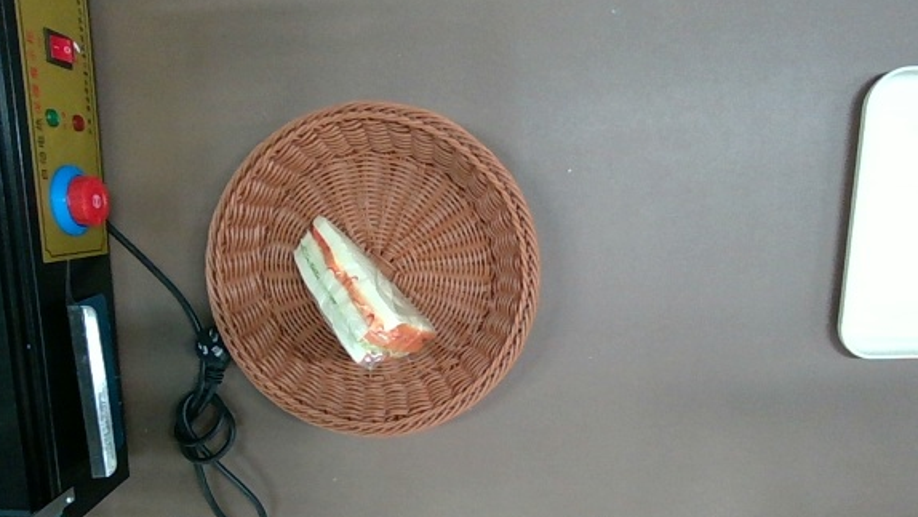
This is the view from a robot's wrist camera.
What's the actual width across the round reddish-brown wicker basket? 0.291 meters.
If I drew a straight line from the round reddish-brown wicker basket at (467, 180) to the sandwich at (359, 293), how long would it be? 0.144 meters.
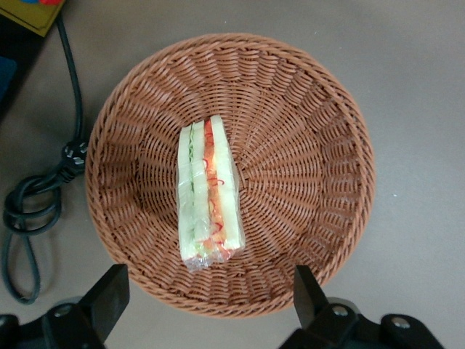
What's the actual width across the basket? 0.290 meters.
